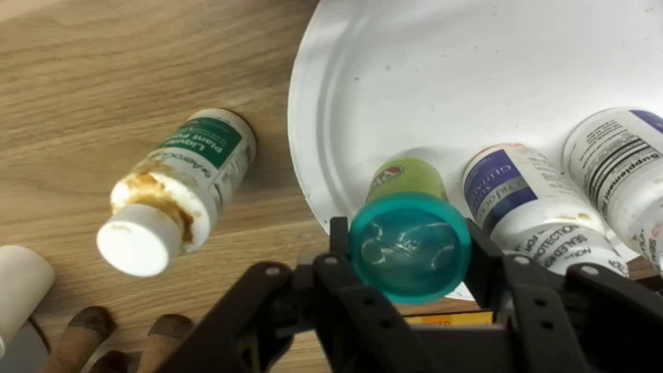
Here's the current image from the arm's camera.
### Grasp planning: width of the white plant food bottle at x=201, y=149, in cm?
about 4.1 centimetres

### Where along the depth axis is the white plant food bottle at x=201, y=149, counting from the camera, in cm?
about 16.9 centimetres

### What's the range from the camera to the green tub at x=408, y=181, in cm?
about 16.0 centimetres

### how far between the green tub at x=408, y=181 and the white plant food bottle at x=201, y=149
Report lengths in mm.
about 92 millimetres

